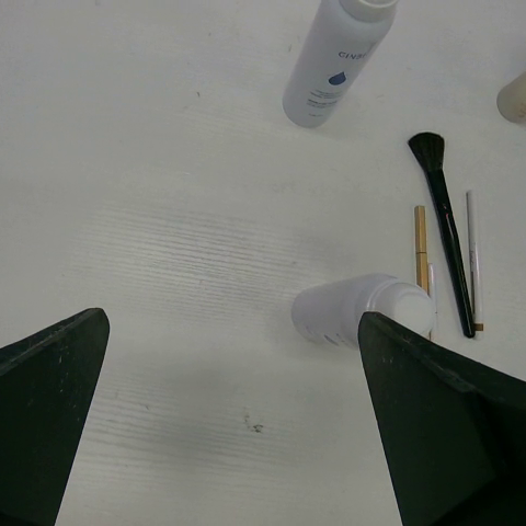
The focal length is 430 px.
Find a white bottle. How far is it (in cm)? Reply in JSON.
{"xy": [349, 27], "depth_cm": 23.4}
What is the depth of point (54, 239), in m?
0.317
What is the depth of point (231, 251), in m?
0.333
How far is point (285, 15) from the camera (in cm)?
36.4
